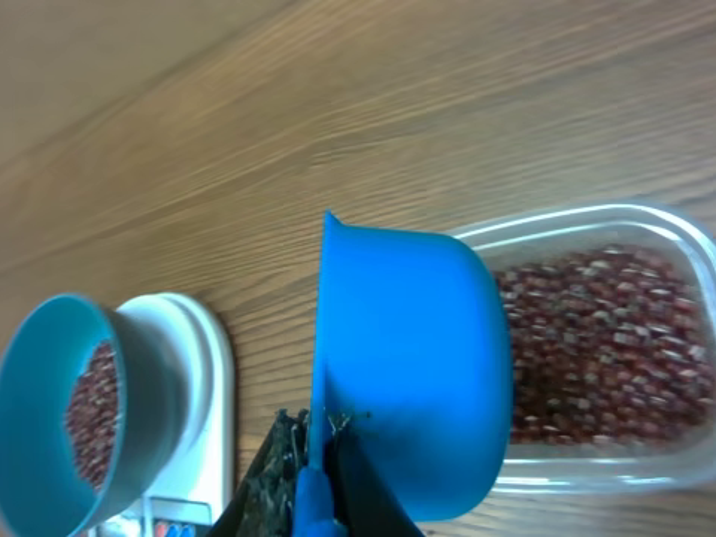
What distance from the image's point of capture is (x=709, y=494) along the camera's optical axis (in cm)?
23.4

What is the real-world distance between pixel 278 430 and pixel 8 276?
26.12 inches

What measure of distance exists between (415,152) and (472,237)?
129 millimetres

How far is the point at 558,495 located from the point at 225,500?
220 millimetres

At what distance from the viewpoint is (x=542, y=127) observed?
30.6cm

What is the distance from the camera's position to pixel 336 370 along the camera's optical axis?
0.100m

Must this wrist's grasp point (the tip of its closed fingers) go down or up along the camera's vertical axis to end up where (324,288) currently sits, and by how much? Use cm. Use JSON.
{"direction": "up", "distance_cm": 3.0}

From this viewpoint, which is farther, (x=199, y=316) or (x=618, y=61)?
(x=199, y=316)

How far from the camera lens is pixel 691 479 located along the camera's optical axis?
18.0cm

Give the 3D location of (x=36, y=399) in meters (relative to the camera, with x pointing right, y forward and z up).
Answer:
(-0.264, 0.379, -0.107)

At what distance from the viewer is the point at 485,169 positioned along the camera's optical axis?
0.317 metres

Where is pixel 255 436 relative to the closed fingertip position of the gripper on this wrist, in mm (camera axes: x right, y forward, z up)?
(-71, 264, -92)

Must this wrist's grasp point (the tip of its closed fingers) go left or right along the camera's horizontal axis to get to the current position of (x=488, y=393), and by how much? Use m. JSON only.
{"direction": "right", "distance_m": 0.034}

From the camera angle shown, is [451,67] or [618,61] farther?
[451,67]

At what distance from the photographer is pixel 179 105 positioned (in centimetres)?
48.7

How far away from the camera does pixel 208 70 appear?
1.562 feet

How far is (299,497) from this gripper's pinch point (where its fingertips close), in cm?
3.3

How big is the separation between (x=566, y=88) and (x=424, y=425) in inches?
10.71

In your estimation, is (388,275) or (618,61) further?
(618,61)

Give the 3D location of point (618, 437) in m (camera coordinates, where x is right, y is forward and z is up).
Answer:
(0.115, 0.220, -0.075)

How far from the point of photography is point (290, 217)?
0.386m

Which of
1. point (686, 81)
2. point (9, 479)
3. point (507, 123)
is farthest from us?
point (9, 479)

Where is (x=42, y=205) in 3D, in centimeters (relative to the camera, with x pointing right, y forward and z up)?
(-39.7, 58.1, 8.0)

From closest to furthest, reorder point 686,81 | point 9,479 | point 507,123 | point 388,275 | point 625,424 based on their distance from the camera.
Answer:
1. point 388,275
2. point 625,424
3. point 686,81
4. point 507,123
5. point 9,479

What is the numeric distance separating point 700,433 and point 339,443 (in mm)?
184

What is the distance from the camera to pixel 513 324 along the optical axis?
25.8 centimetres

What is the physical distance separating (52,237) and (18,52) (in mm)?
204
